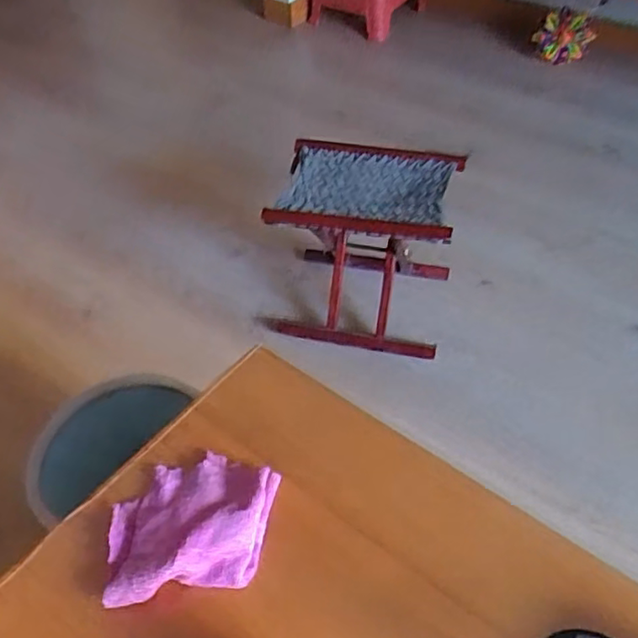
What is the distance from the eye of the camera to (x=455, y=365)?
1.245 metres

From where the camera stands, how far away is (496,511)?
55.1cm

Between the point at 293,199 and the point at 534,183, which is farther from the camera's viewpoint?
the point at 534,183

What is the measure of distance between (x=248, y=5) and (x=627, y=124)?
136.9cm

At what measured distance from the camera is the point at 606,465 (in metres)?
1.086

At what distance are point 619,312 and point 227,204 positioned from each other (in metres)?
0.893

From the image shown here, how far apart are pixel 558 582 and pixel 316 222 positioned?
723 millimetres

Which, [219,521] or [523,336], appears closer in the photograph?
[219,521]

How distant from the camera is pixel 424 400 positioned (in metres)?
1.179

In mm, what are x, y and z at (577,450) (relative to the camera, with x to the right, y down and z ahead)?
(446, 227, 1112)

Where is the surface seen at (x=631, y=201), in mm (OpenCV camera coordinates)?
(718, -270, 1482)

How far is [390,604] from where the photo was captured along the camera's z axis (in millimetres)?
513

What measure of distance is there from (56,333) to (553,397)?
3.215 ft

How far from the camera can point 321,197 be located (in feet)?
3.606

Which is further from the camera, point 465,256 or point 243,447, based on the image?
point 465,256

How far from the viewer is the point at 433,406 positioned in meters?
1.172

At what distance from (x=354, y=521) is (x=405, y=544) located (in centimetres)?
4.8

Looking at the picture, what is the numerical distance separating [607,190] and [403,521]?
124.6 cm

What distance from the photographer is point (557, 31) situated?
1.855 meters

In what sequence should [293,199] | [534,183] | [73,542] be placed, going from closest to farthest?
[73,542]
[293,199]
[534,183]

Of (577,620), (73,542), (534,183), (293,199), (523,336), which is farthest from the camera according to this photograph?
(534,183)

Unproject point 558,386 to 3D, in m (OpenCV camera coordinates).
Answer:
(0.451, 0.127, 1.214)

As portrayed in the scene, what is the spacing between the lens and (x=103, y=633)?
50.9 centimetres
